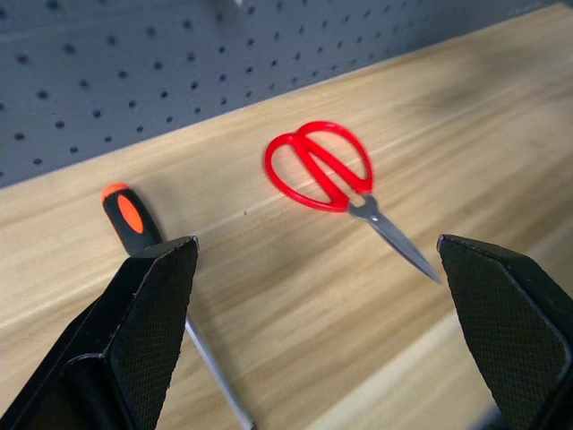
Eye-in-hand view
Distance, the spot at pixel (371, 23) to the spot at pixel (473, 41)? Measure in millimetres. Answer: ~182mm
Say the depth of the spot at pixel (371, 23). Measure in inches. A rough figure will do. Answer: About 13in from the camera.
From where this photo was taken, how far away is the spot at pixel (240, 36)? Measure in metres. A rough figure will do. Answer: About 0.26m from the camera.
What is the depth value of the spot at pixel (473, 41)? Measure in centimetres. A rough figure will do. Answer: Somewhere near 42cm.
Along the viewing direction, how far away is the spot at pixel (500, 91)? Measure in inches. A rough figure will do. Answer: 15in.
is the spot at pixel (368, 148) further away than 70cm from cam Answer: No
